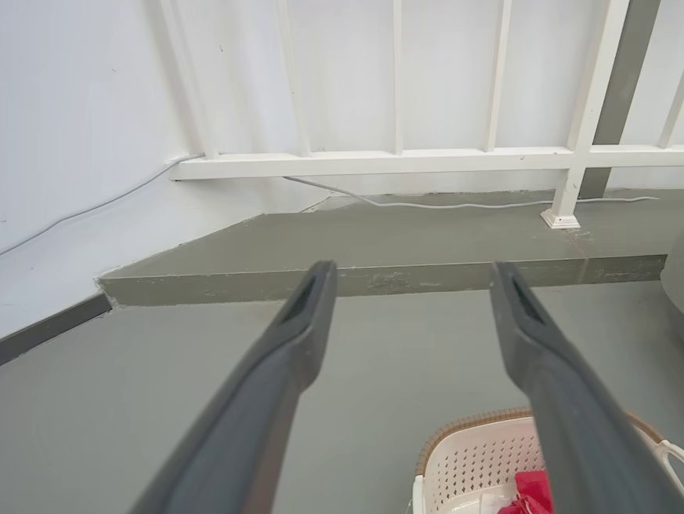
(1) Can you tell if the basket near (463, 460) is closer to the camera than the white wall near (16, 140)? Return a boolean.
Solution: True
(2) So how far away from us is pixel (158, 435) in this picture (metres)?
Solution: 0.626 m.
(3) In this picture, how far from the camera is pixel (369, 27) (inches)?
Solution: 34.2 in.
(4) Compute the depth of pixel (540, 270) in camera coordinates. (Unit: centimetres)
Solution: 76.5 cm.
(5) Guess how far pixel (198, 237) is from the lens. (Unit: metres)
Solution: 0.942 m.
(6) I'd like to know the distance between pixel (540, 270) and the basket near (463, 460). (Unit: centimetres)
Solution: 47.3 cm.
